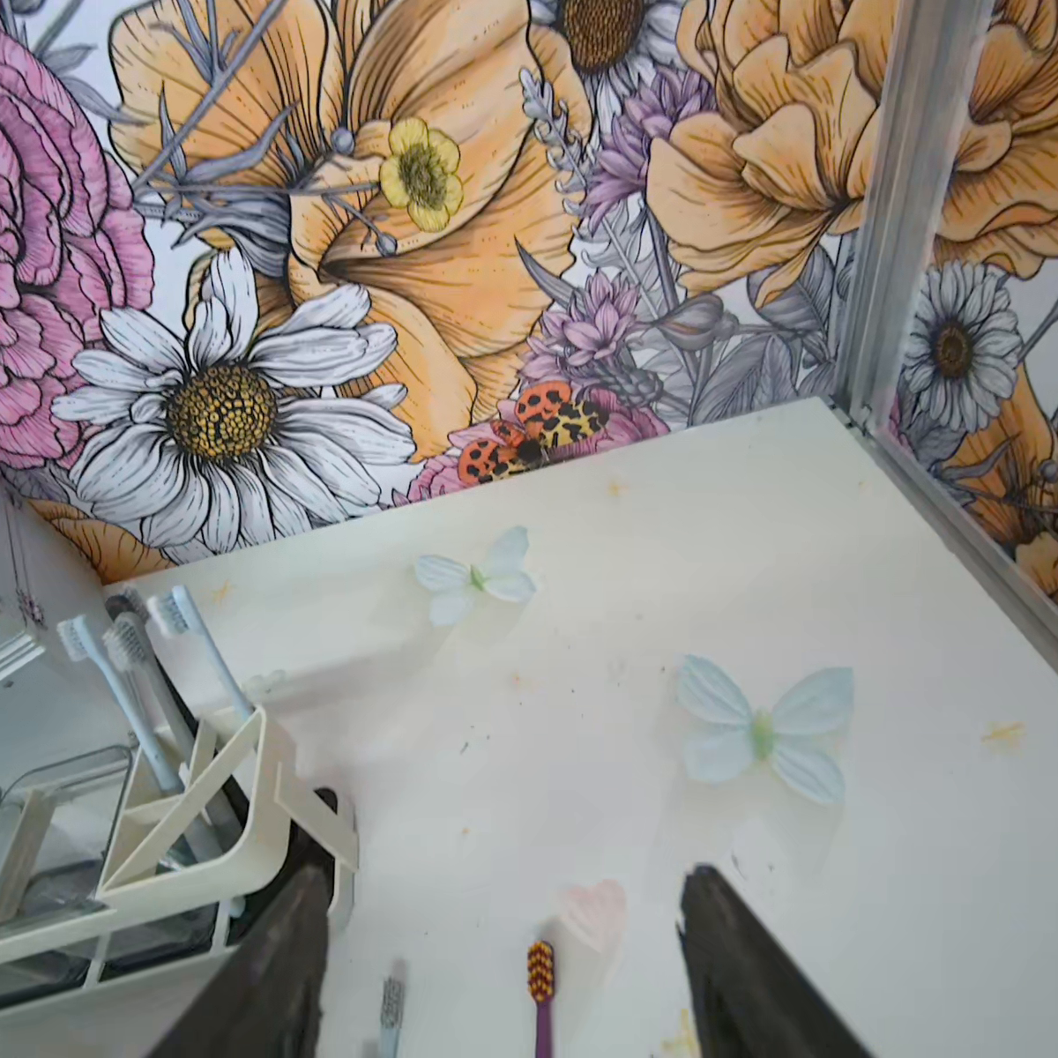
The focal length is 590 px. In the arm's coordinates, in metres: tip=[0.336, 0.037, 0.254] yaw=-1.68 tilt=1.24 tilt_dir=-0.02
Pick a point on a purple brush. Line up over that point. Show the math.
Purple brush: pixel (542, 994)
Spot straight below the gripper: below the image
Error right in the image: about -0.041 m
Error up in the image: about 0.027 m
Image right, in the arm's axes = (cos(yaw), sin(yaw)) = (cos(-1.68), sin(-1.68)) = (-0.109, -0.994)
Image up, in the arm's axes = (-sin(yaw), cos(yaw)) = (0.994, -0.109)
Move = error right * image right + error up * image up = -0.041 * (-0.109, -0.994) + 0.027 * (0.994, -0.109) = (0.031, 0.038) m
Goal = tip + move = (0.336, 0.037) + (0.031, 0.038) = (0.367, 0.075) m
Length of the move = sqrt(0.031^2 + 0.038^2) = 0.049 m
Lined up before the move (within 0.02 m)? 0.049 >= 0.02, so no
